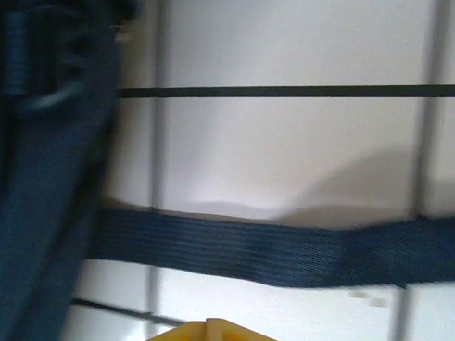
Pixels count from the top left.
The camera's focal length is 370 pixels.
1. Which lateral direction should the end effector move to line up with the dark strap @ (290, 253)?
right
2. Does pushing the gripper 2 cm ahead make its fingertips overshoot the dark strap @ (290, 253)?
No.
